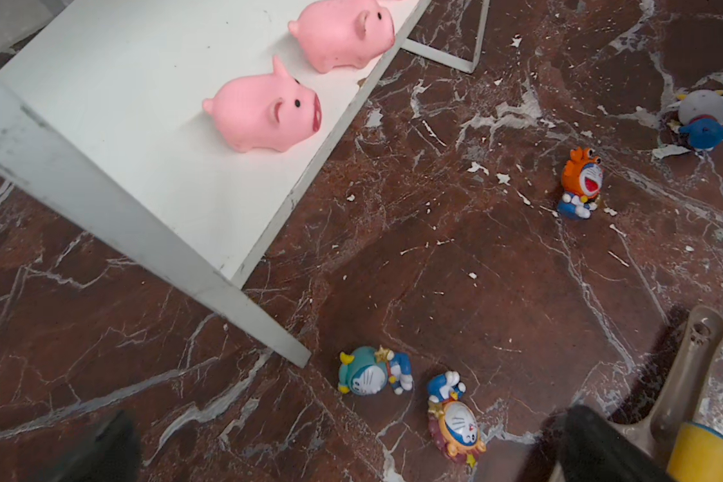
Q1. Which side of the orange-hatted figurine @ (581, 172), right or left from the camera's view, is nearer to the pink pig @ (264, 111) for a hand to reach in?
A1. Left

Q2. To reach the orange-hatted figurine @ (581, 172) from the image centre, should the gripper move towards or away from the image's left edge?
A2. Away from

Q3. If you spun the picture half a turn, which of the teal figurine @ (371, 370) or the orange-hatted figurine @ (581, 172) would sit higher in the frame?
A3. The teal figurine

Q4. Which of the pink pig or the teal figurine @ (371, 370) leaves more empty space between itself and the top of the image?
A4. The teal figurine

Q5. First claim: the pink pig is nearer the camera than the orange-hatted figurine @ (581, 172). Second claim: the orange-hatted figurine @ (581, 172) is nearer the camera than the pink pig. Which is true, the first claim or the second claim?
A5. The first claim

